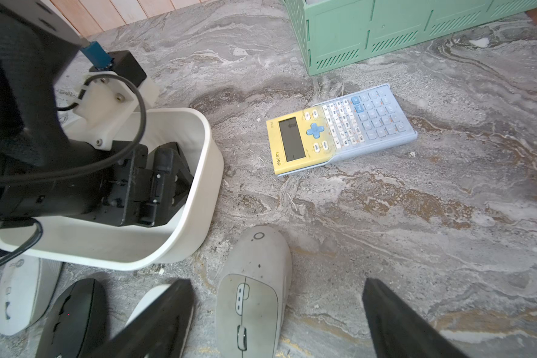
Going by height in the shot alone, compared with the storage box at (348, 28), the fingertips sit lower.
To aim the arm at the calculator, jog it 8.6 cm right and 2.6 cm up.
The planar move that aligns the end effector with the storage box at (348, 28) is 8.9 cm right and 12.7 cm up.
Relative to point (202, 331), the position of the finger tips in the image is higher.
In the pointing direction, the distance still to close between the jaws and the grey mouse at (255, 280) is 5.5 cm.
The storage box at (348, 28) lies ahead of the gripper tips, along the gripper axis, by 25.5 cm.
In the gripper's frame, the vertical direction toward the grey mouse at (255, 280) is down.
